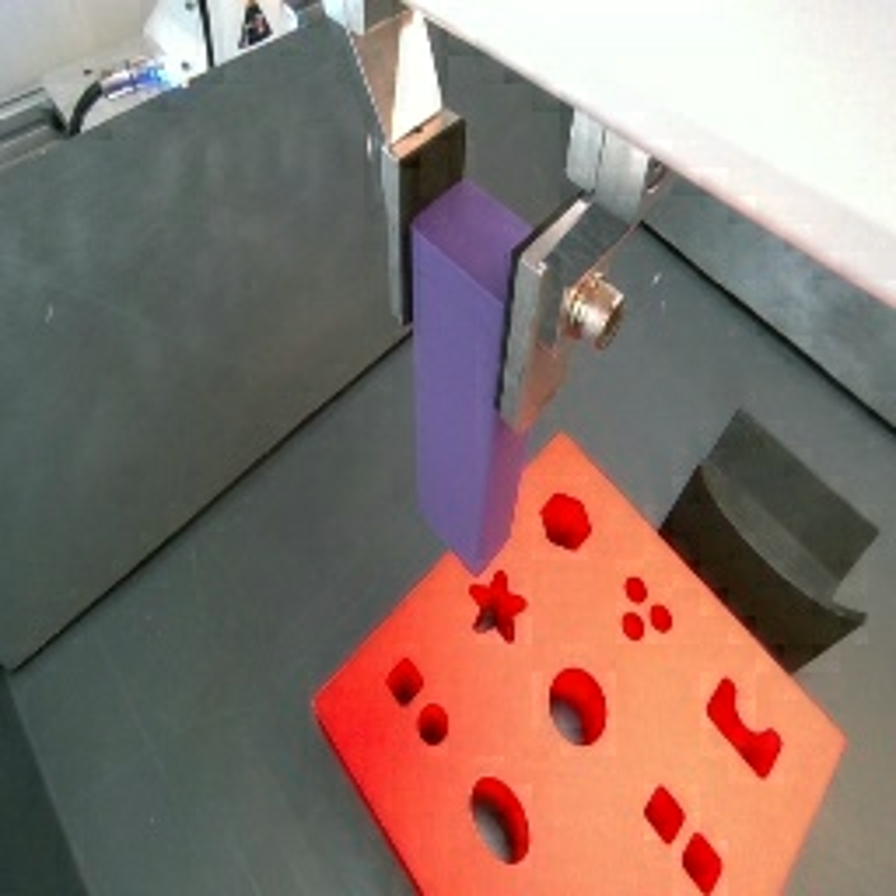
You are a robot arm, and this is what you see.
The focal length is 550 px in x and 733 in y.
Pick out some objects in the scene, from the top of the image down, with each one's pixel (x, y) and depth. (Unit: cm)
1. black curved block: [771, 540], 43.8 cm
2. red board with holes: [575, 715], 36.1 cm

